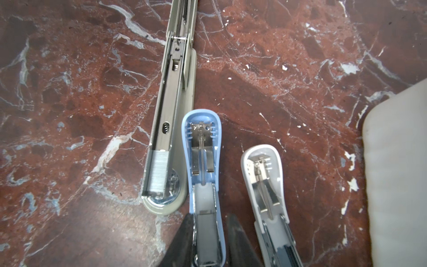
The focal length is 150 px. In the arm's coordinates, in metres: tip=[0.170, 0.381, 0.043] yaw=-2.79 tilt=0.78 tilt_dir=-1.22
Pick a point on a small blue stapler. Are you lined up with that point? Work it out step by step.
Small blue stapler: pixel (202, 143)
Where the gripper would land if lowered vertically: (206, 215)
Offset right in the image ≈ -0.003 m
Offset up in the image ≈ 0.049 m
Image right, in the arm's axes = (cos(yaw), sin(yaw)) = (cos(-2.79), sin(-2.79)) = (-0.939, -0.344)
Image up, in the arm's axes = (-sin(yaw), cos(yaw)) = (0.344, -0.939)
Move = offset right × image right + offset up × image up = -0.003 × (-0.939, -0.344) + 0.049 × (0.344, -0.939) = (0.020, -0.045) m
New position = tip + move = (0.170, 0.381) + (0.020, -0.045) = (0.190, 0.336) m
Length of the move = √(0.020² + (-0.045)²) = 0.049 m
Lined up (within 0.02 m)? 0.049 ≥ 0.02, so no
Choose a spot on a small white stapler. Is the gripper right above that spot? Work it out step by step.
Small white stapler: pixel (263, 175)
Where the gripper would land if lowered vertically: (206, 215)
Offset right in the image ≈ 0.044 m
Offset up in the image ≈ 0.027 m
Image right, in the arm's axes = (cos(yaw), sin(yaw)) = (cos(-2.79), sin(-2.79)) = (-0.939, -0.344)
Image up, in the arm's axes = (-sin(yaw), cos(yaw)) = (0.344, -0.939)
Move = offset right × image right + offset up × image up = 0.044 × (-0.939, -0.344) + 0.027 × (0.344, -0.939) = (-0.032, -0.040) m
New position = tip + move = (0.170, 0.381) + (-0.032, -0.040) = (0.138, 0.341) m
Length of the move = √((-0.032)² + (-0.040)²) = 0.051 m
Lined up (within 0.02 m)? 0.051 ≥ 0.02, so no
